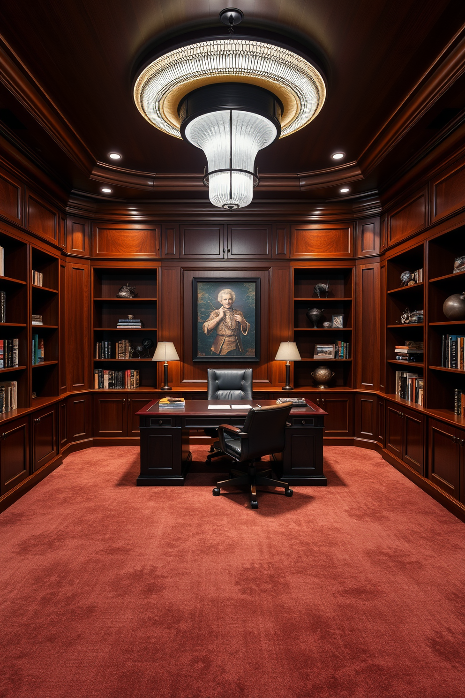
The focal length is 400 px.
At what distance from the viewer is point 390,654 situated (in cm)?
176

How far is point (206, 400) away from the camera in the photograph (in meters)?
4.32

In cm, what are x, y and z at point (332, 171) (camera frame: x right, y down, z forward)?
(115, -203, 458)

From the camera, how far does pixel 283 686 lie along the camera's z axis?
1.60 metres

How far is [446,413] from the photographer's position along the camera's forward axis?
356 centimetres

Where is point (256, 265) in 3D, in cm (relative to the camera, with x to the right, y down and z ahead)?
(32, -113, 537)

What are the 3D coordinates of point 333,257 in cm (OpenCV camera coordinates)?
(133, -121, 529)

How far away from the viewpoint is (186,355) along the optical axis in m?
5.39

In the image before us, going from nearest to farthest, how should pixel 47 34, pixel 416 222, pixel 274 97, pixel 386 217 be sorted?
pixel 47 34, pixel 274 97, pixel 416 222, pixel 386 217

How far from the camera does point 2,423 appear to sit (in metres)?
3.23

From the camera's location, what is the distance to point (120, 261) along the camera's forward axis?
528 centimetres

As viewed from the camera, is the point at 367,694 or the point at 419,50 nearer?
the point at 367,694

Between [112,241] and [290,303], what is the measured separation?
8.22 feet

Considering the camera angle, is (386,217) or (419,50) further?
(386,217)

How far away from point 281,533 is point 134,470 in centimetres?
202

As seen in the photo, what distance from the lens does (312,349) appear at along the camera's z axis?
561 cm

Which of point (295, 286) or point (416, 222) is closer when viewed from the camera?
point (416, 222)

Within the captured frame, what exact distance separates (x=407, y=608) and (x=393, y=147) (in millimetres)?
3628

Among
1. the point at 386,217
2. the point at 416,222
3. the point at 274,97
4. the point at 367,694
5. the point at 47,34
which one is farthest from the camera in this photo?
the point at 386,217

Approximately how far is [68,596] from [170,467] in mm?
1693

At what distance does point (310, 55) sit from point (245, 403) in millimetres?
2909

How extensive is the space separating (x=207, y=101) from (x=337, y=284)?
3210 mm

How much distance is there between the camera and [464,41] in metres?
2.46
